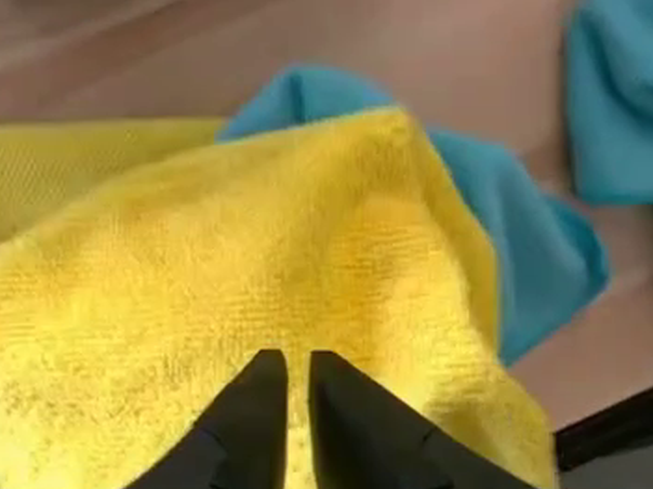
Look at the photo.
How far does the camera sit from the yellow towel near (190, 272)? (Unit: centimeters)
About 14.4 centimeters from the camera.
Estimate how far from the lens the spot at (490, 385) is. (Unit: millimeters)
Around 134 millimeters.
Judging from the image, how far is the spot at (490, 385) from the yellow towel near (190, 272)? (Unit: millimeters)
Roughly 73 millimeters.
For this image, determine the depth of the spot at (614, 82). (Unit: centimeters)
Depth: 24.9 centimeters.
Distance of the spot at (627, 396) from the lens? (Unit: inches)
Maybe 11.7 inches.
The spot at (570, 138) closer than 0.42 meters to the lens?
yes
